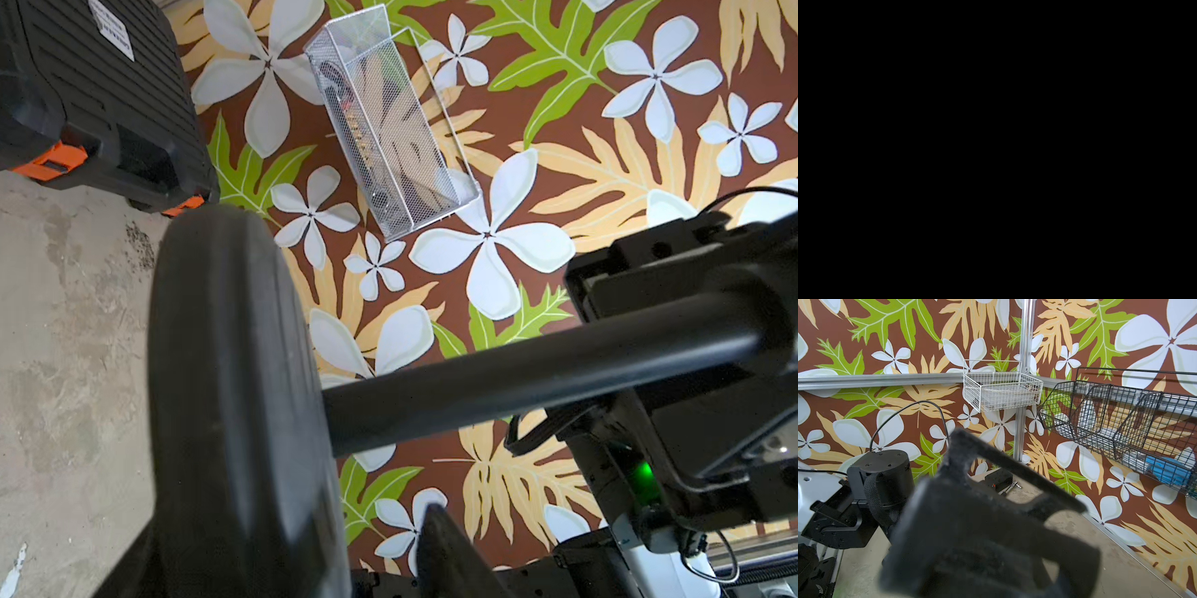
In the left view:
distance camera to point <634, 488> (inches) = 11.6
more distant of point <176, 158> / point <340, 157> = point <340, 157>
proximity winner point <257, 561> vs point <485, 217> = point <257, 561>
